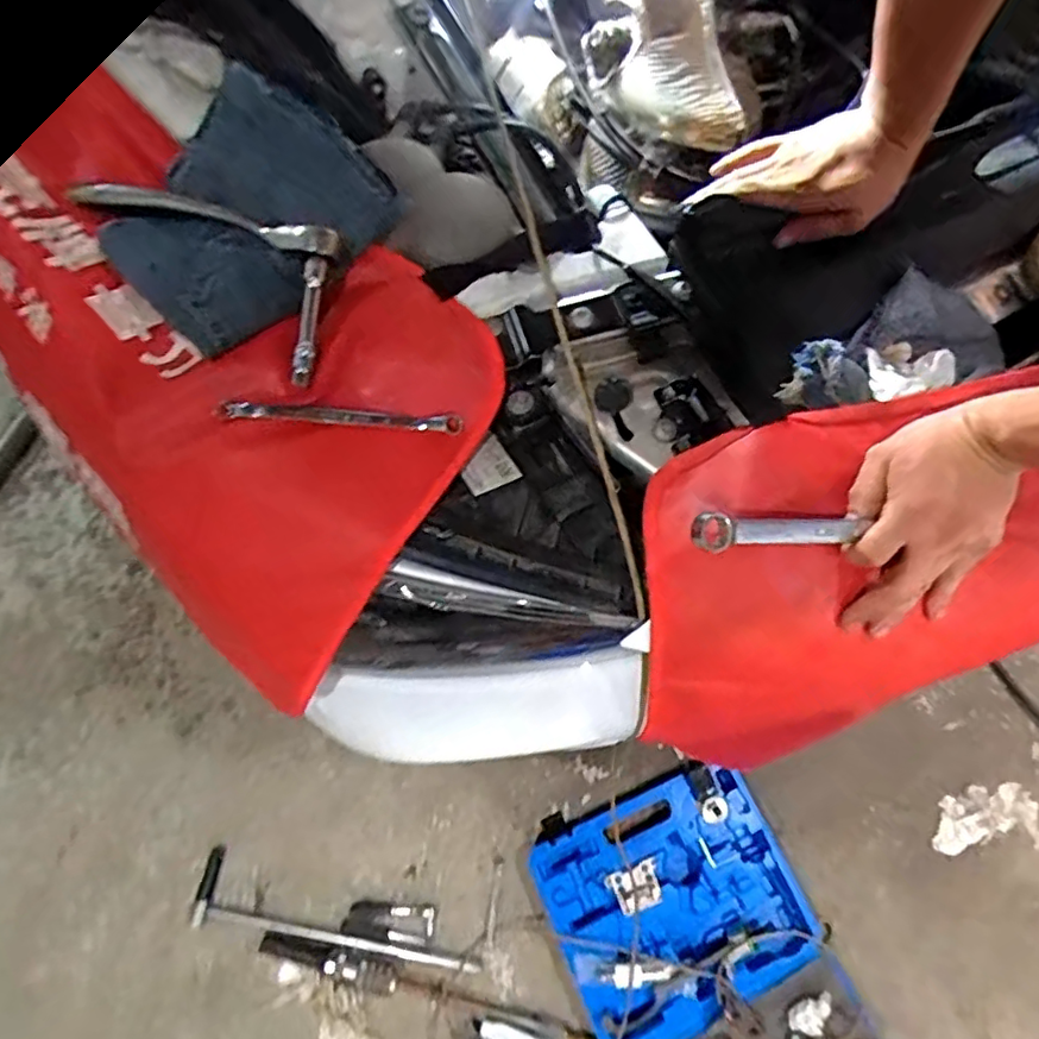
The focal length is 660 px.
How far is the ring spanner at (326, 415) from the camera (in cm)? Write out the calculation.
Edge pixels: (219, 409), (462, 425)
Real size ≈ 17.5 cm
Size in the image = √((462 − 219)² + (425 − 409)²) = 244 px
Depth = focal length × real size / size in the image = 660 × 17.5 / 244 = 47.3 cm
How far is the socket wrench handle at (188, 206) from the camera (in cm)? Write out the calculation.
Edge pixels: (73, 187), (342, 247)
Real size ≈ 19.1 cm
Size in the image = √((342 − 73)² + (247 − 187)²) = 276 px
Depth = focal length × real size / size in the image = 660 × 19.1 / 276 = 45.7 cm
